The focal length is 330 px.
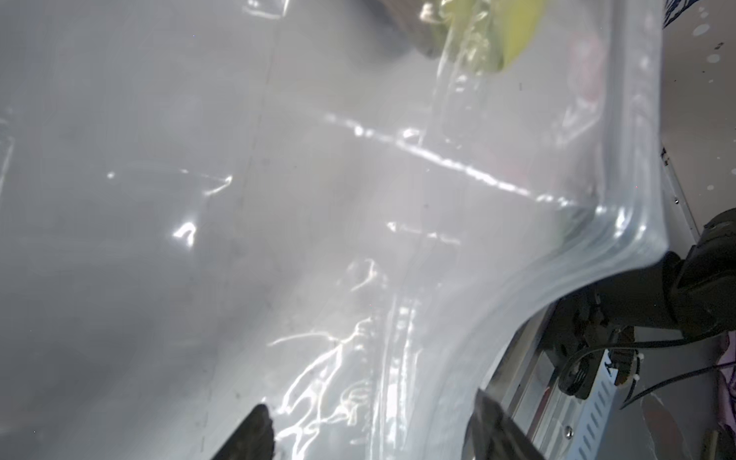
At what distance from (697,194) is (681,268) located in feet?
1.187

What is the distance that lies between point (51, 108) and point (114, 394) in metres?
0.107

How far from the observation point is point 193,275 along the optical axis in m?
0.152

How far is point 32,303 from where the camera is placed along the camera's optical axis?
12.4 cm

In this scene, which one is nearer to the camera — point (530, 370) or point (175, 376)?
point (175, 376)

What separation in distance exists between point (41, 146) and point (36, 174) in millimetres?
10

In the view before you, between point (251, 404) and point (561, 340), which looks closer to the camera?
point (251, 404)

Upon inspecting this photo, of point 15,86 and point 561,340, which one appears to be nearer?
point 15,86

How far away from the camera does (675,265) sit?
270 millimetres

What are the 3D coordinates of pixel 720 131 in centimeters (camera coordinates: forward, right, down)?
(44.5, 48.3, -12.7)

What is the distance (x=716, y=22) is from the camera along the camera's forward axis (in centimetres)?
39.2

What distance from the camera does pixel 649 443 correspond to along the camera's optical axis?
0.355 metres

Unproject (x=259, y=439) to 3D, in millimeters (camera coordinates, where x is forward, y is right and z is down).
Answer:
(82, -26, 48)

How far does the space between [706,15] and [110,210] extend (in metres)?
0.624

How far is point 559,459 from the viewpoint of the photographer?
0.272 meters

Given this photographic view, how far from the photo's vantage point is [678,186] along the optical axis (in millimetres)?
507

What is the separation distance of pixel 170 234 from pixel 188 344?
46 mm

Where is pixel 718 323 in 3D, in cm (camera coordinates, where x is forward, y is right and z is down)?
(23.7, 25.4, 6.3)

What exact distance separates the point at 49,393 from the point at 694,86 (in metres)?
0.680

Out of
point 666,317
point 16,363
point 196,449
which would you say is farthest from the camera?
point 666,317

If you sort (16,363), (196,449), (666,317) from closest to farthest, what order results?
(16,363)
(196,449)
(666,317)

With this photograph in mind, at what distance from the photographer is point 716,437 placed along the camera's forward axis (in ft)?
1.419

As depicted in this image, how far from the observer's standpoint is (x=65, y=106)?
133mm
